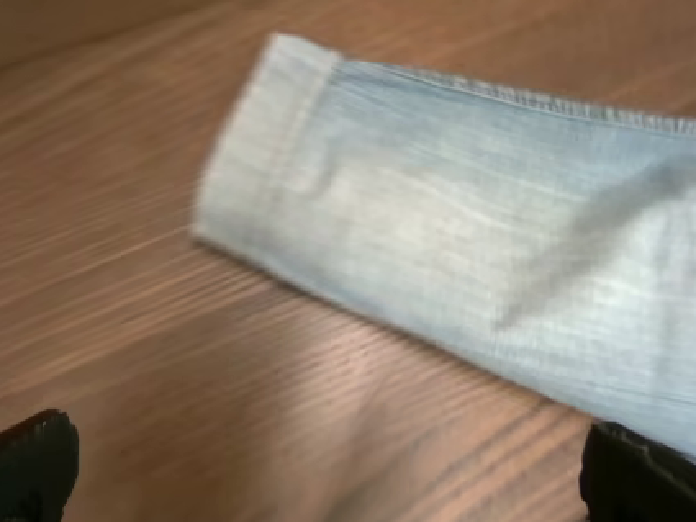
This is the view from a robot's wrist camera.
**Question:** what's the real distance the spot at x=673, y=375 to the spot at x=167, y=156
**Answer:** The estimated distance from the spot at x=167, y=156 to the spot at x=673, y=375 is 263 millimetres.

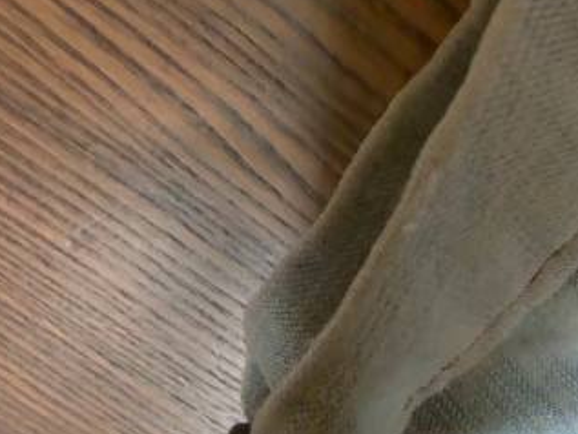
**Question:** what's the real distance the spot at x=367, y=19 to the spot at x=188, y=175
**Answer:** The estimated distance from the spot at x=188, y=175 to the spot at x=367, y=19 is 44 millimetres.

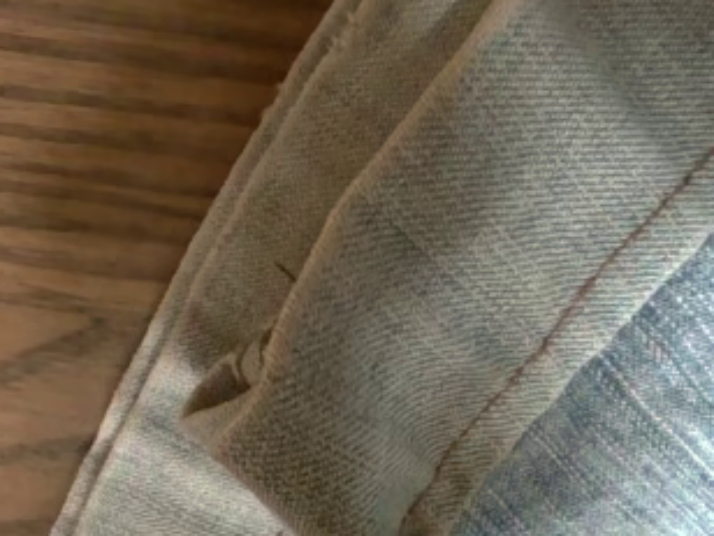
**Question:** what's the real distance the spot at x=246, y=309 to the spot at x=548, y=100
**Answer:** The estimated distance from the spot at x=548, y=100 to the spot at x=246, y=309 is 48 millimetres.

